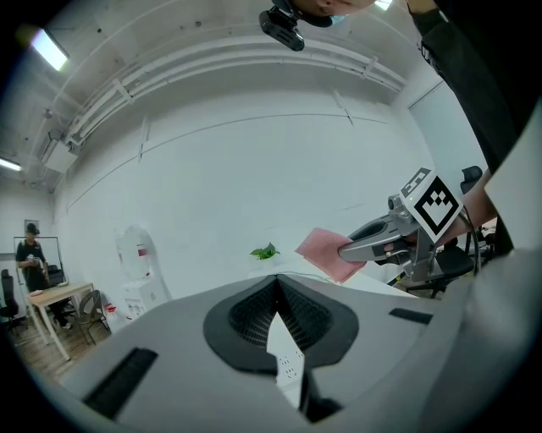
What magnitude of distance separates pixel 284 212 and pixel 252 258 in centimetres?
46.0

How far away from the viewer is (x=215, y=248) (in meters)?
0.99

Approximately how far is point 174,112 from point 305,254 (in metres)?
1.96

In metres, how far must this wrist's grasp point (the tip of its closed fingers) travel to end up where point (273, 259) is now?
0.94

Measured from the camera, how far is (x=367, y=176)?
118.3 cm

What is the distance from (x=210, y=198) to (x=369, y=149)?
1.83 meters

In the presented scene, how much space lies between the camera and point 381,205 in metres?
1.18

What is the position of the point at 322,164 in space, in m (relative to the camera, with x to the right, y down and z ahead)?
(0.476, -0.488, 1.136)

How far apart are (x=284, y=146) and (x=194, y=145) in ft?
2.88

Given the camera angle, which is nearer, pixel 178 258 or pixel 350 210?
pixel 178 258

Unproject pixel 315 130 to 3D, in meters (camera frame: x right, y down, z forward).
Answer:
(0.450, -0.890, 1.164)

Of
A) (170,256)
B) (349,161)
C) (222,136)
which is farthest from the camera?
(349,161)

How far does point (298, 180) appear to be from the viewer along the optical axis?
110.1 centimetres

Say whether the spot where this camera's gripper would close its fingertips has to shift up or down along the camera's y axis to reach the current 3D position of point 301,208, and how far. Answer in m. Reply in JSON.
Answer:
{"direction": "up", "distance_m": 0.111}

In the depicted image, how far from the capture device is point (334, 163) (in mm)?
1151

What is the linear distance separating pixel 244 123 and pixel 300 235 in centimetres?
121.4

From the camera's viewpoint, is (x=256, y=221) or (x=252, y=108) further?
(x=252, y=108)

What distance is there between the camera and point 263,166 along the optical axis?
3.550ft

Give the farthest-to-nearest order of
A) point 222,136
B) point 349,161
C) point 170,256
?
1. point 349,161
2. point 222,136
3. point 170,256

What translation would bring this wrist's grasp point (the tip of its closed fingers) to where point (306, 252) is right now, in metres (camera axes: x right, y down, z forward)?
(0.055, 0.017, 0.121)

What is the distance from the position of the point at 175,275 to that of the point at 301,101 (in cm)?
227.1

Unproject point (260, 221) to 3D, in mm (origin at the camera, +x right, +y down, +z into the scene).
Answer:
(-100, 57, 1044)

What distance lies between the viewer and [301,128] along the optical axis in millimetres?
1150

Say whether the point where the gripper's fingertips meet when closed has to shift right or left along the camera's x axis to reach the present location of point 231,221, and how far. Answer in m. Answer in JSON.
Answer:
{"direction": "left", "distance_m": 0.345}

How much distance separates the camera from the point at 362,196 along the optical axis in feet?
3.79

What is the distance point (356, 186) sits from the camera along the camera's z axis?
1.16 m

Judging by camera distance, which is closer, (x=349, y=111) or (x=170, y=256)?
(x=170, y=256)
